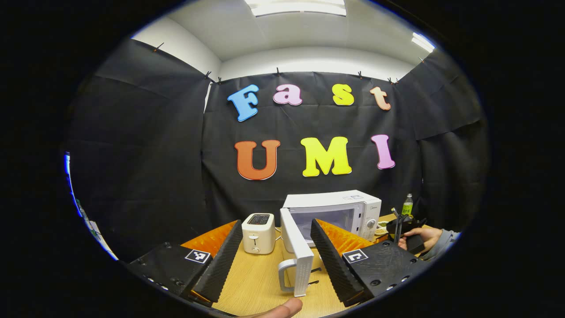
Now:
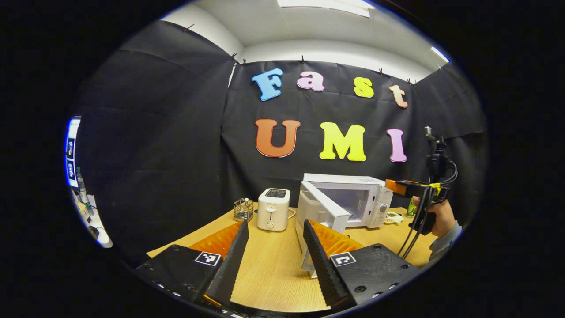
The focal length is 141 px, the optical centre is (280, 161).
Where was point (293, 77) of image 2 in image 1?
[269, 93]
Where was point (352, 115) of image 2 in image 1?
[332, 126]
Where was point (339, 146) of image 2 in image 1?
[322, 162]
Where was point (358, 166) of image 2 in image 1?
[344, 179]
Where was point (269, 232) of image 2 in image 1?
[256, 255]
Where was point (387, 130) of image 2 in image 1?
[372, 137]
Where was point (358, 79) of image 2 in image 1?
[337, 86]
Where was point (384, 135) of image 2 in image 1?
[369, 143]
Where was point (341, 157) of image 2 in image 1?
[326, 172]
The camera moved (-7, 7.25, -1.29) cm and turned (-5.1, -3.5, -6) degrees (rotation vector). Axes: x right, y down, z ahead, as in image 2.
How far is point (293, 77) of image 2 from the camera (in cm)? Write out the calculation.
Same point in image 1: (269, 93)
Lens distortion: too large to triangulate
Depth ~ 100.3 cm
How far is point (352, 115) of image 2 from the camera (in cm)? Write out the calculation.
Same point in image 1: (332, 126)
Lens distortion: too large to triangulate
Depth ~ 94.8 cm
